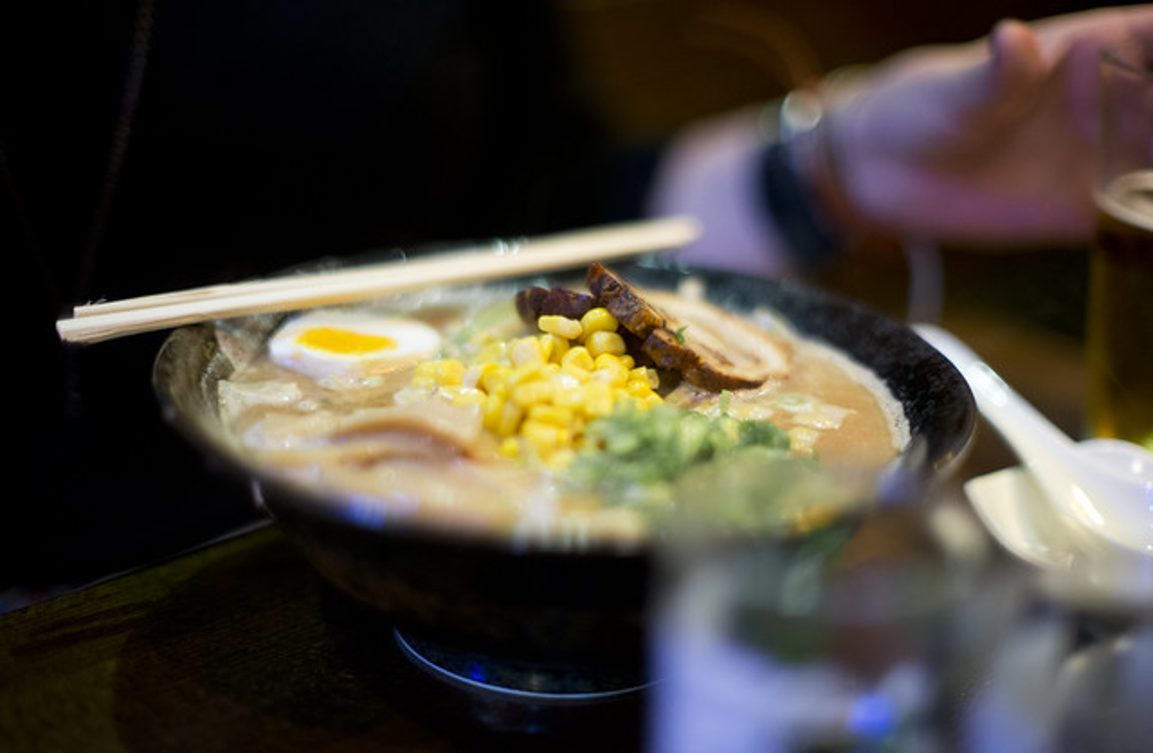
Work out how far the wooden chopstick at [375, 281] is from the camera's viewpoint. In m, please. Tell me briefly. I'd say 0.42 m.
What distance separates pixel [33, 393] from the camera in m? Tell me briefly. I'd say 0.49 m.
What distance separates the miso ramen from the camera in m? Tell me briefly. 0.36 m.
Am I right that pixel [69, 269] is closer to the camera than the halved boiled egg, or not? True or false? false
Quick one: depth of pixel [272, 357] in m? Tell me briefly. About 0.41 m from the camera.
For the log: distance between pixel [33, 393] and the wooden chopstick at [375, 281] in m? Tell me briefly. Looks like 0.14 m.
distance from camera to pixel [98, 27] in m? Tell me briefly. Estimated at 0.49 m.
